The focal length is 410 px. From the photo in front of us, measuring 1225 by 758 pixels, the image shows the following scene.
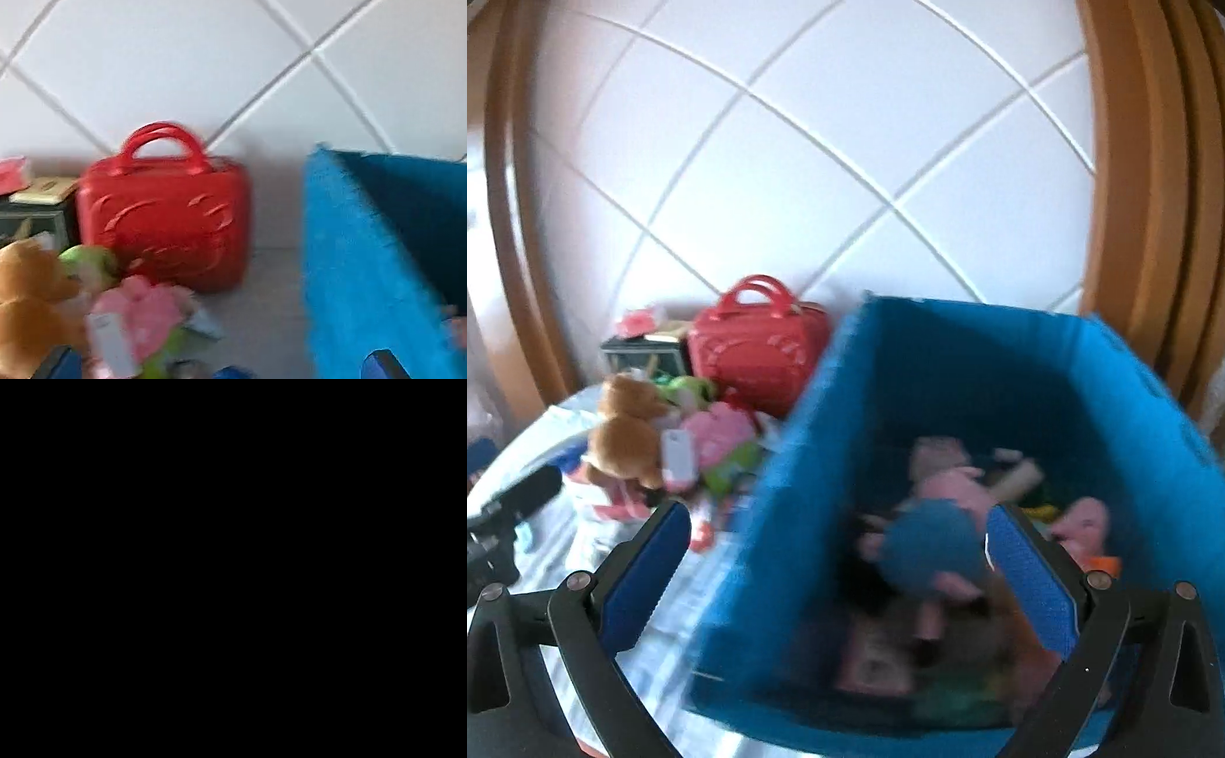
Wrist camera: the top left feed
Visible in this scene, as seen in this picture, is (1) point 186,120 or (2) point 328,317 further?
(1) point 186,120

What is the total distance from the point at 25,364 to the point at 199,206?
1.220 ft

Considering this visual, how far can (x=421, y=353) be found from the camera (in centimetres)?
21.8

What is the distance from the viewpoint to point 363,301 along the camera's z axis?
32.7 cm

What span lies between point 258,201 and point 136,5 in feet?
1.534

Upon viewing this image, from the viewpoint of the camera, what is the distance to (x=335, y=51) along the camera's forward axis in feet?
2.454

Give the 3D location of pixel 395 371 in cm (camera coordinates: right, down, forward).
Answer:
(4.4, 4.7, 9.4)

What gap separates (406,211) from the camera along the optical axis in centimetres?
62.2

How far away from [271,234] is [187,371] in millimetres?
424

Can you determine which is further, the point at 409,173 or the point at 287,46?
the point at 287,46

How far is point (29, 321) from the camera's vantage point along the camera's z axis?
391mm

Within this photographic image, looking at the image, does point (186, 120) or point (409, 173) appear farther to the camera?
point (186, 120)

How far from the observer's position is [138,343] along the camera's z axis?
0.478m

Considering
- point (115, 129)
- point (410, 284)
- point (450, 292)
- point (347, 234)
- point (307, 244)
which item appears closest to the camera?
point (410, 284)

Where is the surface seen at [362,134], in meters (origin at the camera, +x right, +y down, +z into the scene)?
(0.268, -0.119, 0.815)

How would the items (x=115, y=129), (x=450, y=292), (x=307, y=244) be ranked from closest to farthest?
(x=307, y=244), (x=450, y=292), (x=115, y=129)

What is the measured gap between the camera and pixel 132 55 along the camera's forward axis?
0.725m

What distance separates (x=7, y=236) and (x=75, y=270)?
0.206 meters

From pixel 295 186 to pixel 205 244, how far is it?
0.264 metres

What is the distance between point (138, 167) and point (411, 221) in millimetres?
464

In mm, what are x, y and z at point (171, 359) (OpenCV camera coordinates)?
(-86, 237, 528)

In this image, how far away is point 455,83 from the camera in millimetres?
781

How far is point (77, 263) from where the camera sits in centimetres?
58.3
